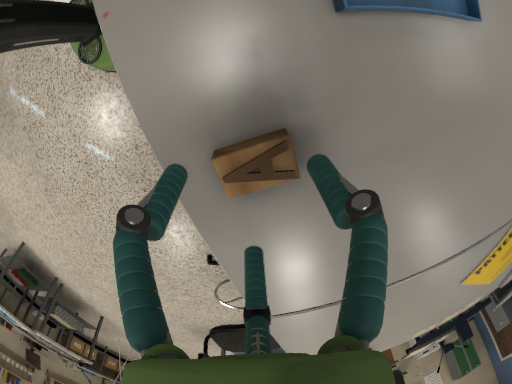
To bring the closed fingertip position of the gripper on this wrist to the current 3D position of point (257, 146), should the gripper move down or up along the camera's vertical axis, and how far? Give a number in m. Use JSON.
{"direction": "up", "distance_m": 0.047}

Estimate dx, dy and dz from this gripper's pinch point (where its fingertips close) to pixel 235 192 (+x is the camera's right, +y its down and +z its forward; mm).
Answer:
(-15, -9, 75)

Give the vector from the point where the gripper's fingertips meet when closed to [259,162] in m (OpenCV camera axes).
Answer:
(0.007, -0.034, 0.056)

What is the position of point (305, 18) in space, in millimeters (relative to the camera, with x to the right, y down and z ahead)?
(40, -139, 138)

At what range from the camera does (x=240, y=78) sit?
0.546 feet

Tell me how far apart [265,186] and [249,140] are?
0.144 feet

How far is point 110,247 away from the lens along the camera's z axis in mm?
1605

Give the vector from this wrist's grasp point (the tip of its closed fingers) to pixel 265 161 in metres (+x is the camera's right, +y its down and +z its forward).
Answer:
(0.012, -0.035, 0.056)

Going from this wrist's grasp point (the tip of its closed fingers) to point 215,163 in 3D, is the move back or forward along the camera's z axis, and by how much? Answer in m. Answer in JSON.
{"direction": "forward", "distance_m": 0.058}

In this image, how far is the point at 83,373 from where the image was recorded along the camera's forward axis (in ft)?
9.680

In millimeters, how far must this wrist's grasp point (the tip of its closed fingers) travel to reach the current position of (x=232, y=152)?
70

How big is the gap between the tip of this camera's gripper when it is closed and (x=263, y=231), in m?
0.139

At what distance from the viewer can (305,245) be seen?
28.1cm

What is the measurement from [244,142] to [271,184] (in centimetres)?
4.5

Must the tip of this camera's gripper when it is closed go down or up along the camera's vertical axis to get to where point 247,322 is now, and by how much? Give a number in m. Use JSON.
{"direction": "down", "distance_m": 0.068}

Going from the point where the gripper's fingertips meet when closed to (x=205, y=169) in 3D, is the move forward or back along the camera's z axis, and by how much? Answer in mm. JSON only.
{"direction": "forward", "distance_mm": 84}

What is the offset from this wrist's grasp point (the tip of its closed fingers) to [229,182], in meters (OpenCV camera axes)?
(-0.020, -0.018, 0.066)

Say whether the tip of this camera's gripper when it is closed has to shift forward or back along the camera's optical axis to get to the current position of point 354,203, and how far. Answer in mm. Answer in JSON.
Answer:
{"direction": "back", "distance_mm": 53}

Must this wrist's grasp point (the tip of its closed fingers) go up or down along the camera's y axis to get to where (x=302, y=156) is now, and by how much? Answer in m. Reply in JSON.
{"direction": "up", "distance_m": 0.044}

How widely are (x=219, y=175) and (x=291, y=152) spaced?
0.215 ft
